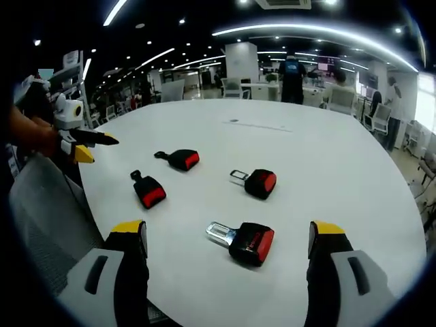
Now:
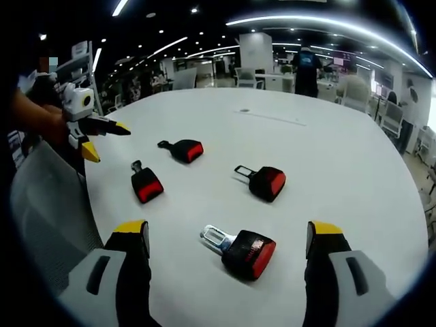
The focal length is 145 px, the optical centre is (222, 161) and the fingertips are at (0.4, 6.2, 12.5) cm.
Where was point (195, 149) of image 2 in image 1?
[192, 158]
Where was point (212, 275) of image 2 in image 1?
[220, 265]
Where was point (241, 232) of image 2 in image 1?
[243, 225]
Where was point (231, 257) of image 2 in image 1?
[237, 247]
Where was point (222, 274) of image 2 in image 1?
[229, 264]
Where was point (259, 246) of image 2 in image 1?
[260, 235]
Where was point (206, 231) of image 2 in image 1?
[211, 228]
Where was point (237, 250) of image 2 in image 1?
[241, 240]
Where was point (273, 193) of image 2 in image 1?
[266, 192]
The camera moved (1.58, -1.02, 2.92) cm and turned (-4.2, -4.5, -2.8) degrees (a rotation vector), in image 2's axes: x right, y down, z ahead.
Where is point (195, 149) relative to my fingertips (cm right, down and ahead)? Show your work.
In image 1: (192, 158)
Lens distortion: small
Without the rotation = (192, 158) rotated by (4.2, 4.5, 2.8) degrees = (204, 146)
Shift in x = 204 - 195 = 9 px, too small to triangulate
Depth ≈ 32.3 cm
Right of the camera = (x - centre x) × depth / focal length = (195 - 222) × 32.3 / 145 = -6.0 cm
Down from the camera = (y - centre y) × depth / focal length = (149 - 161) × 32.3 / 145 = -2.7 cm
Offset = (right, down, depth) - fingertips = (-6.0, -2.7, 32.3) - (0.4, 6.2, 12.5) = (-6.4, -8.9, 19.8) cm
Would closing now pinch that exact spot? no
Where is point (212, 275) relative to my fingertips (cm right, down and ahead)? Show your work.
In image 1: (220, 265)
Lens distortion: too large to triangulate
Depth ≈ 13.2 cm
Right of the camera ≈ -1.2 cm
Down from the camera ≈ 13.5 cm
Offset = (right, down, depth) - fingertips = (-1.2, 13.5, 13.2) - (0.4, 6.2, 12.5) = (-1.6, 7.3, 0.7) cm
Would closing now pinch that exact spot? no
